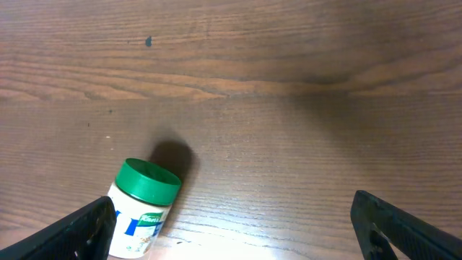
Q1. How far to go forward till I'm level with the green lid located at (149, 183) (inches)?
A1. 4.4

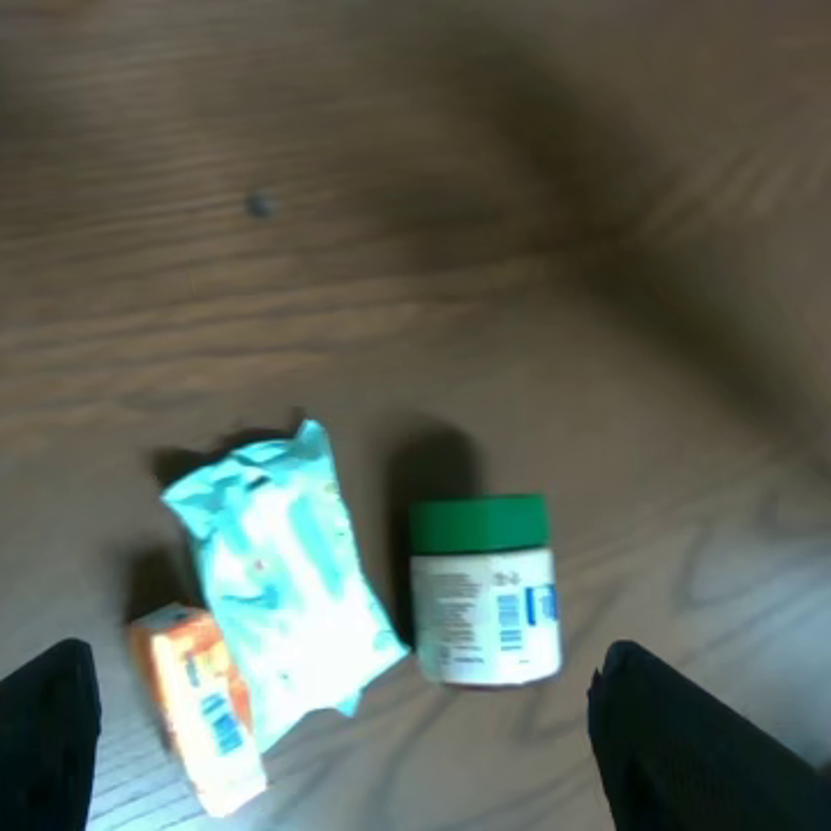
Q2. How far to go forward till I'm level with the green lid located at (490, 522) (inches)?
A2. 8.2

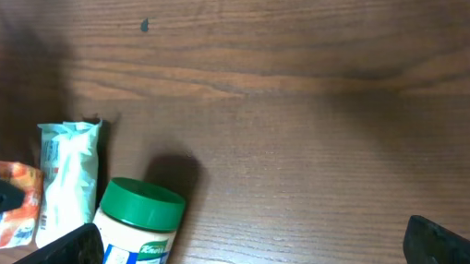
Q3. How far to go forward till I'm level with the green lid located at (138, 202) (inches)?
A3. 4.4

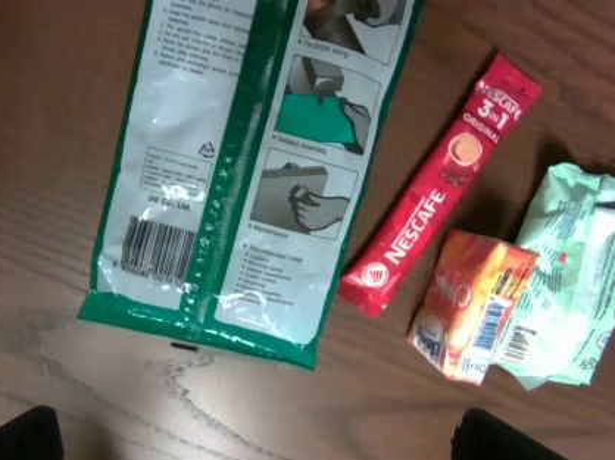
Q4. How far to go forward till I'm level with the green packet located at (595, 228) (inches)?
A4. 6.8

